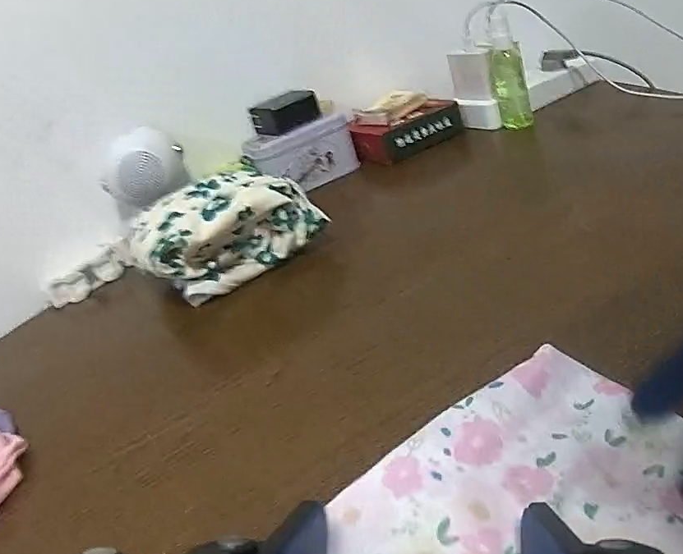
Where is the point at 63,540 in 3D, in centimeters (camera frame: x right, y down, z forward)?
(-16.3, 14.1, 29.8)

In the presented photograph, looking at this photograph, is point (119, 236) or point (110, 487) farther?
point (119, 236)

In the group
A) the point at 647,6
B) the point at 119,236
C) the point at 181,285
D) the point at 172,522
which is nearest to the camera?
the point at 172,522

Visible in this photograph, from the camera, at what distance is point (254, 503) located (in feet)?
0.914

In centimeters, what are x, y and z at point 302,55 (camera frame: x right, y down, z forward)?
(-5.0, -25.4, 66.6)

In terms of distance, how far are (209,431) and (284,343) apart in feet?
0.264

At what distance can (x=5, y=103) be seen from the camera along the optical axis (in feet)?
1.825

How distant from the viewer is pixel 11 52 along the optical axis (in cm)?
54.2

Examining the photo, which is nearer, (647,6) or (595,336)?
(595,336)

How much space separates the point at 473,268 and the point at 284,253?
15.8 centimetres

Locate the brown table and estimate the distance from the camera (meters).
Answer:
(426,288), 0.396 meters

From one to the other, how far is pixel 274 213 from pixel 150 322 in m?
0.136

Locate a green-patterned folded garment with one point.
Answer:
[228, 239]

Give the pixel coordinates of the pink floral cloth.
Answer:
[494,476]

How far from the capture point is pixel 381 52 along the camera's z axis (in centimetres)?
70.0

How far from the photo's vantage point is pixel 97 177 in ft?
2.038

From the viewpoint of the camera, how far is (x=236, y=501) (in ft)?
0.933

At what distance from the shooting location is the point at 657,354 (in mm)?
275

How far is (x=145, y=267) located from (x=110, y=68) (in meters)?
0.261

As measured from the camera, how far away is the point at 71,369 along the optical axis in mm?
471
